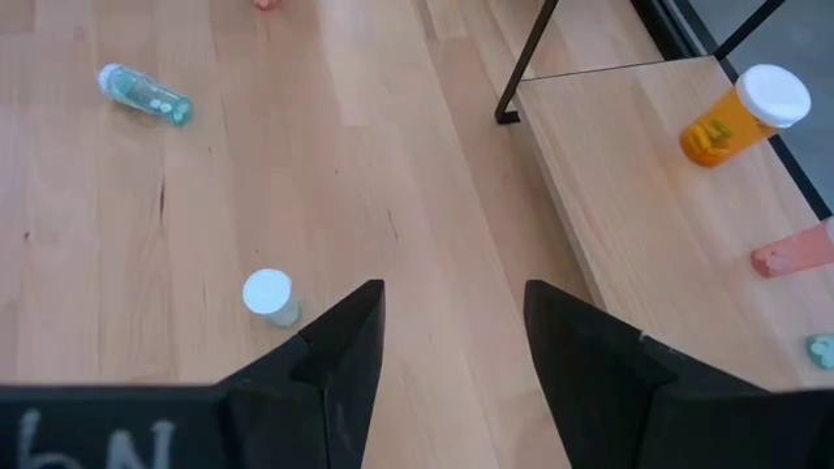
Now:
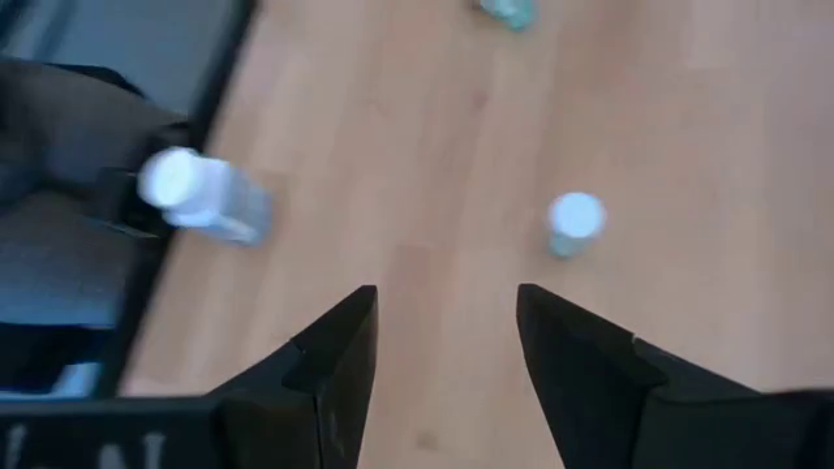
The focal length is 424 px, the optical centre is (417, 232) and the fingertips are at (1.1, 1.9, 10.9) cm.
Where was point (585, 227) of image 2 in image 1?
[277, 300]
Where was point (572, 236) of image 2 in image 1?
[267, 313]
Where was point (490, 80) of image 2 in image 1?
[165, 177]
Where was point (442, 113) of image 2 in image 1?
[120, 226]
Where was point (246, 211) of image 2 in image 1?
out of view
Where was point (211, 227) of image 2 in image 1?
out of view
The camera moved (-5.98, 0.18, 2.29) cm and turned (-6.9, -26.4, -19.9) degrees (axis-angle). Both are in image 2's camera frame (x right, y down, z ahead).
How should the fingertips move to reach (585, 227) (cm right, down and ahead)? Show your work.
Match in image 1: (277, 300)
Lens distortion: small
Without the rotation = (277, 300) rotated by (6.9, 26.4, 19.9) degrees = (469, 231)
Disparity in x = 469 - 585 = -116 px
Pixels from centre = 469 - 417 = 52 px
Depth = (focal length × move right - pixels from centre × move ahead) / disparity = (424 × (-5.98) - 52 × 2.29) / (-116) = (-2535.52 - 119.08) / (-116) = -2654.6 / (-116) = 22.9 cm
Right of the camera = (x - centre x) × depth / focal length = (585 - 417) × 22.9 / 424 = 9.1 cm
Down from the camera = (y - centre y) × depth / focal length = (227 - 232) × 22.9 / 424 = -0.3 cm
Offset = (right, down, depth) - fingertips = (9.1, -0.3, 22.9) - (1.1, 1.9, 10.9) = (8.0, -2.2, 12.0) cm
If I closed now, would that point be between the fingertips? no
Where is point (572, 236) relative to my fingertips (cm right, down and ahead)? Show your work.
Match in image 1: (267, 313)
Lens distortion: small
Without the rotation = (267, 313) rotated by (6.9, 26.4, 19.9) degrees = (457, 239)
Disparity in x = 457 - 572 = -115 px
Pixels from centre = 457 - 417 = 40 px
Depth = (focal length × move right - pixels from centre × move ahead) / disparity = (424 × (-5.98) - 40 × 2.29) / (-115) = (-2535.52 - 91.6) / (-115) = -2627.12 / (-115) = 22.8 cm
Right of the camera = (x - centre x) × depth / focal length = (572 - 417) × 22.8 / 424 = 8.3 cm
Down from the camera = (y - centre y) × depth / focal length = (236 - 232) × 22.8 / 424 = 0.2 cm
Offset = (right, down, depth) - fingertips = (8.3, 0.2, 22.8) - (1.1, 1.9, 10.9) = (7.2, -1.7, 11.9) cm
If I closed now, would that point be between the fingertips? no
